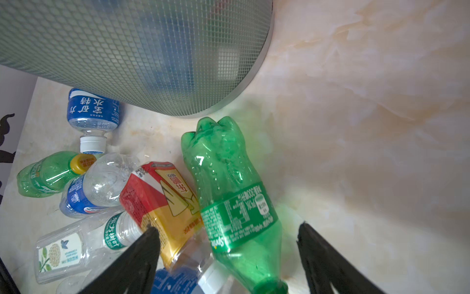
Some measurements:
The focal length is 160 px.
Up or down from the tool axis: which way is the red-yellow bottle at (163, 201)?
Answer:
down
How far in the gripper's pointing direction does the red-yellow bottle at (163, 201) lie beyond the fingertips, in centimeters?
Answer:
5.4 centimetres
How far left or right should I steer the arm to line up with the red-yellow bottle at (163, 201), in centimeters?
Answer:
left 6.0 centimetres
